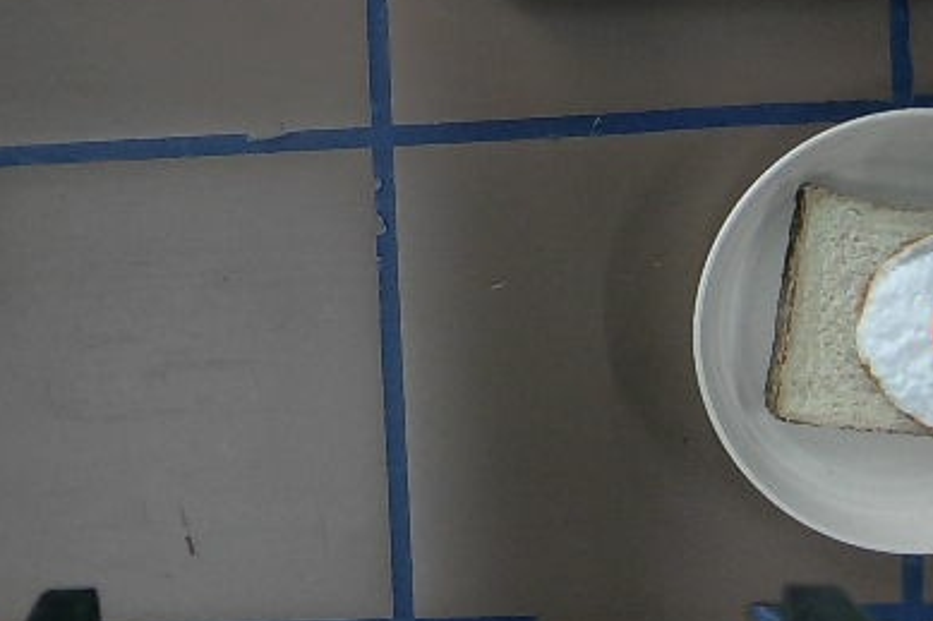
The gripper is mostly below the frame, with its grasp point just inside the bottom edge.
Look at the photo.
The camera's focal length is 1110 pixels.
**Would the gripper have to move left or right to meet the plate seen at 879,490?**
right

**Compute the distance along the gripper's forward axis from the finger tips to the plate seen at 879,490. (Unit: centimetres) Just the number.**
34.3

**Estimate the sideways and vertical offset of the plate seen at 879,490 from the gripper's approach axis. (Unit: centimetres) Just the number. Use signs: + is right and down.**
23.5, 10.6

